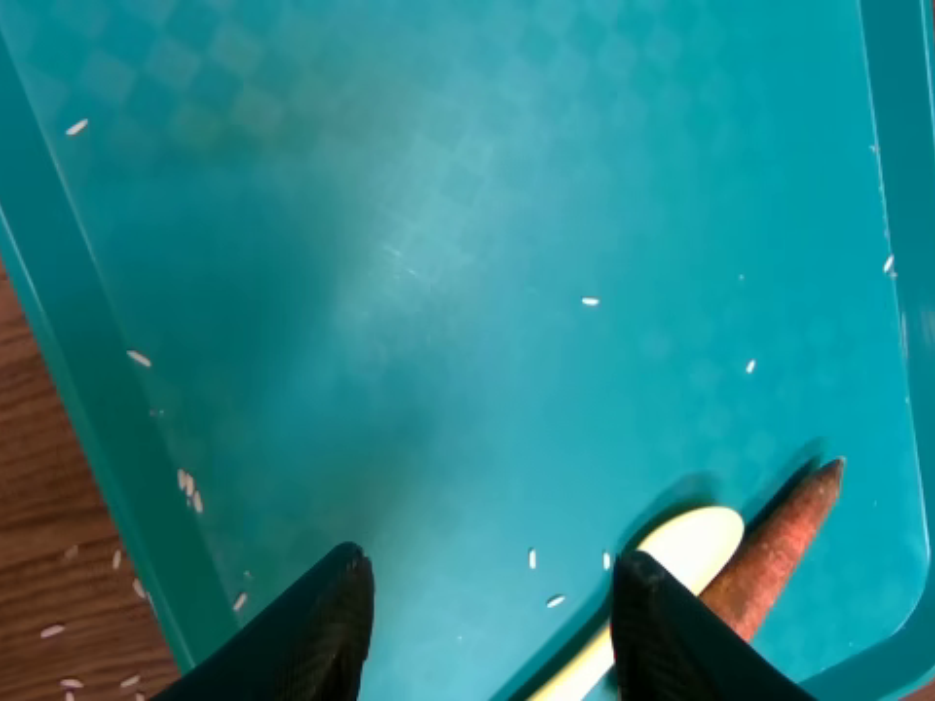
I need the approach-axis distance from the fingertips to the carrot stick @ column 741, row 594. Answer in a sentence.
The forward distance from the fingertips along the approach axis to the carrot stick @ column 741, row 594 is 9.8 cm.
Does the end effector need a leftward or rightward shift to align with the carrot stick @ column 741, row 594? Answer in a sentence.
Measured against the claw, the carrot stick @ column 741, row 594 lies right.
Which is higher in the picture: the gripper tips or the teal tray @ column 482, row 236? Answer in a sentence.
In the picture, the teal tray @ column 482, row 236 appears higher than the gripper tips.
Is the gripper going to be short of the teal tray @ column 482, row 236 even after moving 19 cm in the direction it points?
no
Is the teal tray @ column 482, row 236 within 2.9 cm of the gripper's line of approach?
yes
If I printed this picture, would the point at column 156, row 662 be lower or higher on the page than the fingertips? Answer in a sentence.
The point at column 156, row 662 is lower in the picture.
